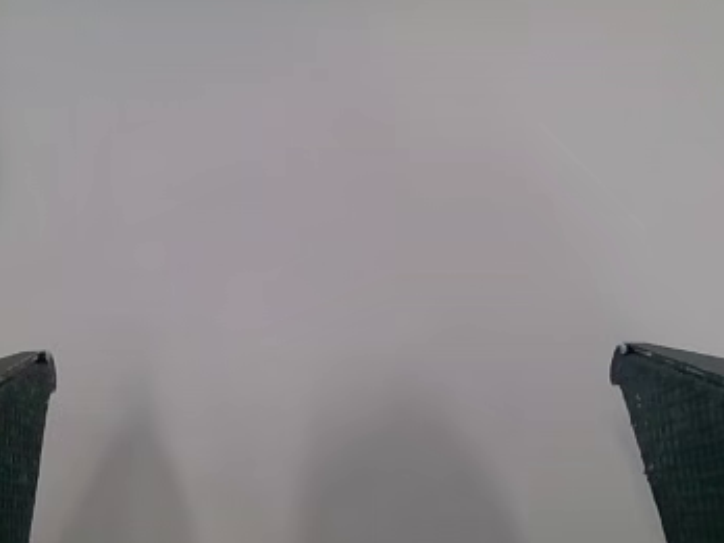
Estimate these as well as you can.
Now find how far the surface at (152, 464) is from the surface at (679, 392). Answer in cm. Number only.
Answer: 7.2
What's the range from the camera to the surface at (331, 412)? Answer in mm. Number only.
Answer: 129
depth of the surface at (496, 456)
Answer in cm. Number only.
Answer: 12.7
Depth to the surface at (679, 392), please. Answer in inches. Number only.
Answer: 3.6
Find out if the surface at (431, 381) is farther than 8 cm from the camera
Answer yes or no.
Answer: yes
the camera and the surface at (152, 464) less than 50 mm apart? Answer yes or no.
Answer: no
